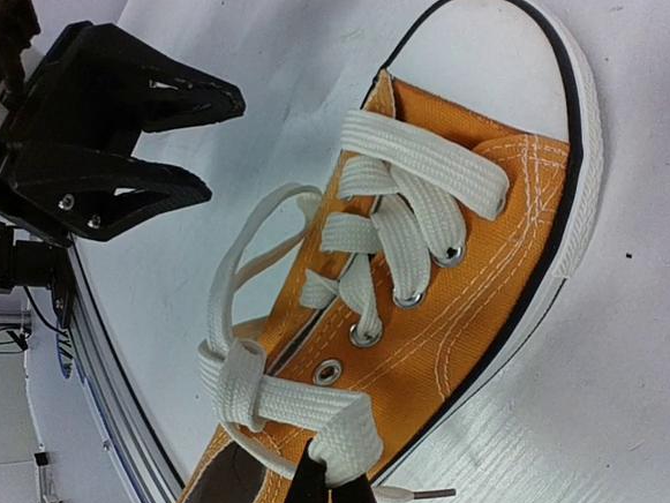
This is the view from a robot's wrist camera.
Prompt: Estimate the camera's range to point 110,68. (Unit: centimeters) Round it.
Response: Its depth is about 14 centimeters.

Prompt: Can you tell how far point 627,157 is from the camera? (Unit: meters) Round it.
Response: Looks like 0.11 meters.

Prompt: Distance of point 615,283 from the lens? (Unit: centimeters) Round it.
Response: It's about 11 centimeters away.

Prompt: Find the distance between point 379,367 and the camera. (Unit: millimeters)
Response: It's 115 millimeters away.

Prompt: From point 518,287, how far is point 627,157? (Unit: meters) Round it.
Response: Best guess: 0.06 meters.

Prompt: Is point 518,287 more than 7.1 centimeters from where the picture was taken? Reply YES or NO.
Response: YES

